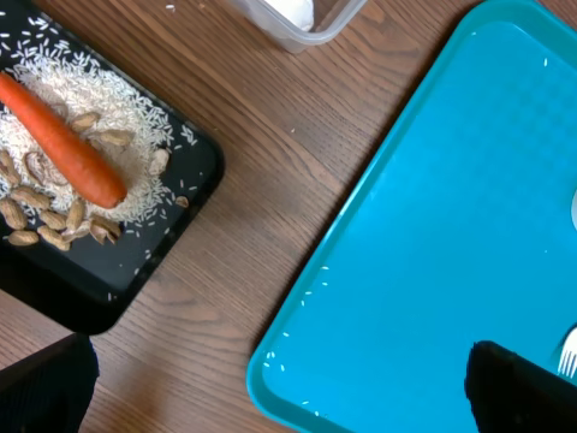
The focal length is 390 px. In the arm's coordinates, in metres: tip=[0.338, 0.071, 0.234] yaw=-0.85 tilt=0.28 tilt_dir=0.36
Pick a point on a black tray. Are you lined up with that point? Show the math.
Black tray: pixel (79, 284)
Going straight down, the gripper lands at: (254, 201)
Gap right in the image ≈ -0.149 m
Gap up in the image ≈ -0.069 m
Image right, in the arm's axes = (cos(yaw), sin(yaw)) = (cos(-0.85), sin(-0.85)) = (0.660, -0.751)
Image up, in the arm's axes = (-sin(yaw), cos(yaw)) = (0.751, 0.660)
Move = gap right × image right + gap up × image up = -0.149 × (0.660, -0.751) + (-0.069) × (0.751, 0.660) = (-0.150, 0.066) m
Goal = tip + move = (0.338, 0.071) + (-0.150, 0.066) = (0.188, 0.137) m
Distance to move = √((-0.150)² + 0.066²) = 0.164 m
Lined up (within 0.02 m)? 0.164 ≥ 0.02, so no
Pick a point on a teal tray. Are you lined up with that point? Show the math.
Teal tray: pixel (453, 264)
Going straight down, the gripper lands at: (254, 201)
Gap right in the image ≈ 0.179 m
Gap up in the image ≈ -0.058 m
Image right, in the arm's axes = (cos(yaw), sin(yaw)) = (cos(-0.85), sin(-0.85)) = (0.660, -0.751)
Image up, in the arm's axes = (-sin(yaw), cos(yaw)) = (0.751, 0.660)
Move = gap right × image right + gap up × image up = 0.179 × (0.660, -0.751) + (-0.058) × (0.751, 0.660) = (0.075, -0.173) m
Goal = tip + move = (0.338, 0.071) + (0.075, -0.173) = (0.413, -0.102) m
Distance to move = √(0.075² + (-0.173)²) = 0.189 m
Lined up (within 0.02 m)? 0.189 ≥ 0.02, so no
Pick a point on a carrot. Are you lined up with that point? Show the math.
Carrot: pixel (82, 166)
Going straight down, the gripper lands at: (254, 201)
Gap right in the image ≈ -0.123 m
Gap up in the image ≈ 0.032 m
Image right, in the arm's axes = (cos(yaw), sin(yaw)) = (cos(-0.85), sin(-0.85)) = (0.660, -0.751)
Image up, in the arm's axes = (-sin(yaw), cos(yaw)) = (0.751, 0.660)
Move = gap right × image right + gap up × image up = -0.123 × (0.660, -0.751) + 0.032 × (0.751, 0.660) = (-0.057, 0.113) m
Goal = tip + move = (0.338, 0.071) + (-0.057, 0.113) = (0.281, 0.184) m
Distance to move = √((-0.057)² + 0.113²) = 0.127 m
Lined up (within 0.02 m)? 0.127 ≥ 0.02, so no
